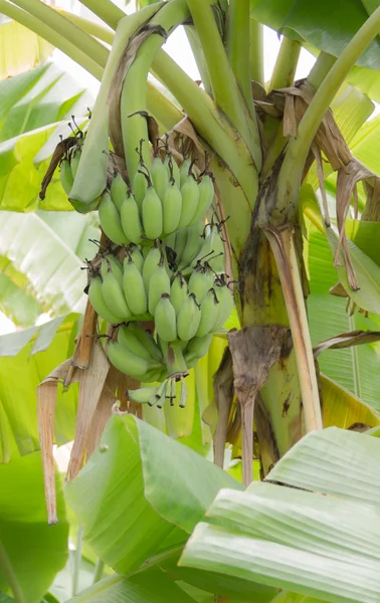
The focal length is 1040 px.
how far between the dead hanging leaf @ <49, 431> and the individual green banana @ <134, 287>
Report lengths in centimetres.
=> About 34 cm
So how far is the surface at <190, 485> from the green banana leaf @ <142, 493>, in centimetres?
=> About 18 cm
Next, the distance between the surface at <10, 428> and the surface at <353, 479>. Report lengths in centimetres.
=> About 135 cm
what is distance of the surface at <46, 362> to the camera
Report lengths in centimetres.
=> About 271 cm
